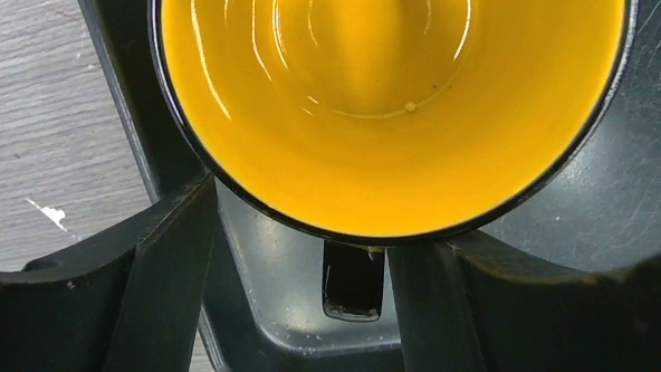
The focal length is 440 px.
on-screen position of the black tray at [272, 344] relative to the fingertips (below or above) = below
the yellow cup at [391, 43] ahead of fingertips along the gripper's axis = 3.1 centimeters
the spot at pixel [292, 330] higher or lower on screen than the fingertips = lower
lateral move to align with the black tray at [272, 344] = 1.2 centimeters left
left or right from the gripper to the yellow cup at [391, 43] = right
